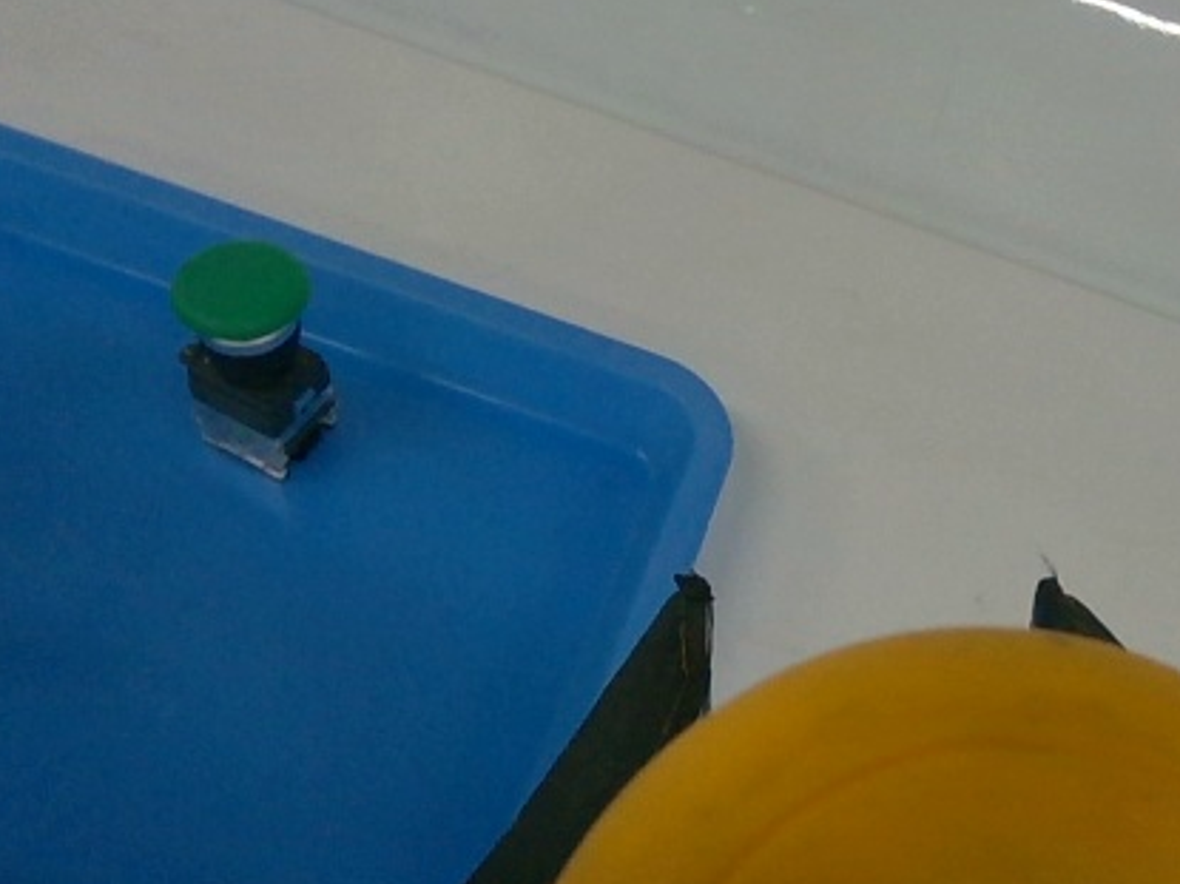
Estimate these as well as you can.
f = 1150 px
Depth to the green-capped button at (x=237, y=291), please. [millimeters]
~324 mm.
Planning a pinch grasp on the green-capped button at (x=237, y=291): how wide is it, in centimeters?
~3.7 cm.
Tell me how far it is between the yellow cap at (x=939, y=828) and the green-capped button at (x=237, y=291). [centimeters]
~30.7 cm.
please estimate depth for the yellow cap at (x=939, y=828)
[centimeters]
~6.6 cm.
